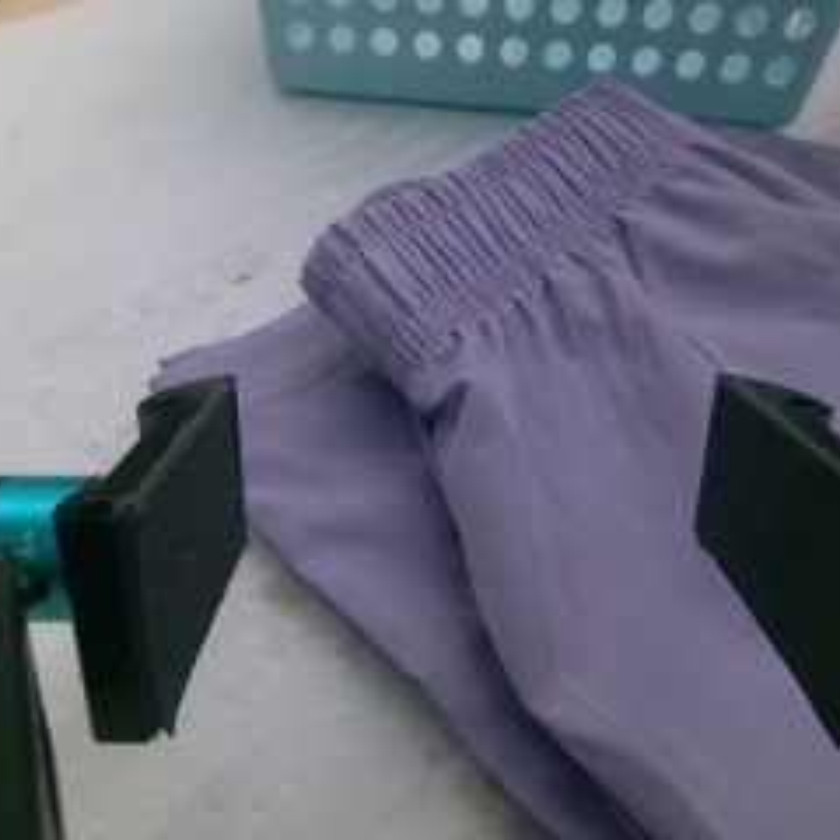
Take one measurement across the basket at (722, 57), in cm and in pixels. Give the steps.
Real size ≈ 19.4 cm
Opposite edges: (271, 63), (820, 63)
Size in pixels = 820 − 271 = 549 px
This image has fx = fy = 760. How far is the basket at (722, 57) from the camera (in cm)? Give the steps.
Depth = focal length × real size / size in pixels = 760 × 19.4 / 549 = 26.9 cm
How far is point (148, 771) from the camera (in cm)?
12.5
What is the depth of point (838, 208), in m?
0.20
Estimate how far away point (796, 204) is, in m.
0.20
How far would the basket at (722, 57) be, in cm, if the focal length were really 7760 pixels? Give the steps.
Depth = focal length × real size / size in pixels = 7760 × 19.4 / 549 = 274.2 cm
